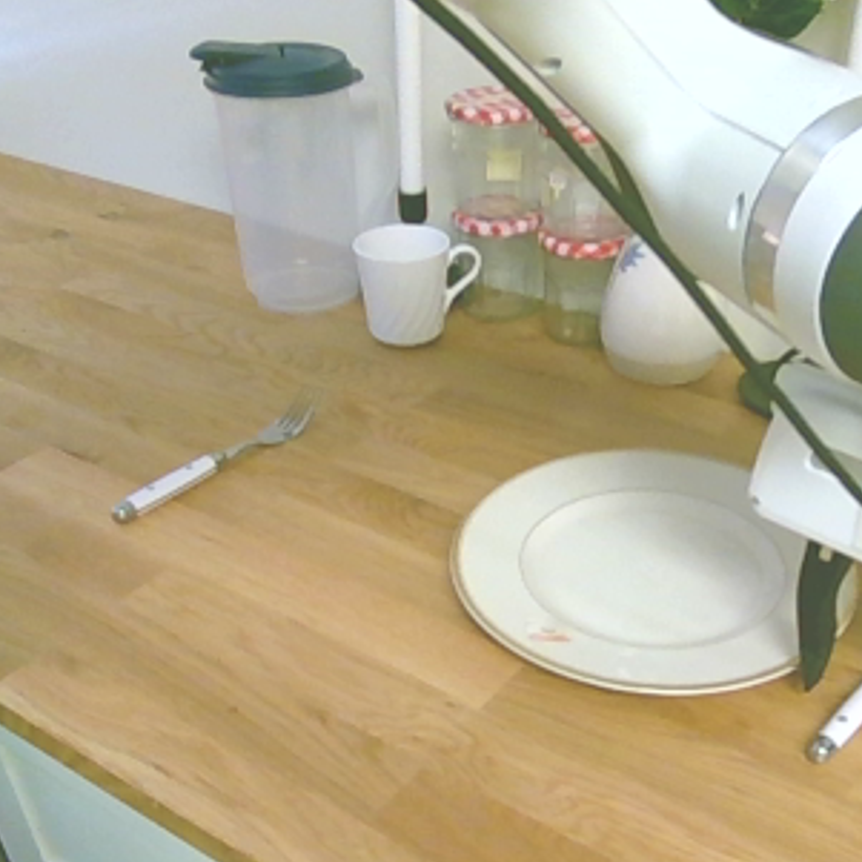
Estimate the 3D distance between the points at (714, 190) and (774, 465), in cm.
17.4
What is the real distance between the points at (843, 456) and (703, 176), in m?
0.168
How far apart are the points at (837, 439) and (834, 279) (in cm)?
17.1
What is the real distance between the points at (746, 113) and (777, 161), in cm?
3.3
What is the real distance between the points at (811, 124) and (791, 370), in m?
0.171
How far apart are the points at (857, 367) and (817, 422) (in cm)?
14.5
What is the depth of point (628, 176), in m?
0.459
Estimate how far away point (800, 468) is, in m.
0.553
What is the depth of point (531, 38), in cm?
38.7
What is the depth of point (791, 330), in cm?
40.5
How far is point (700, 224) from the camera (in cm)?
43.2
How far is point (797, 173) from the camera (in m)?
0.384
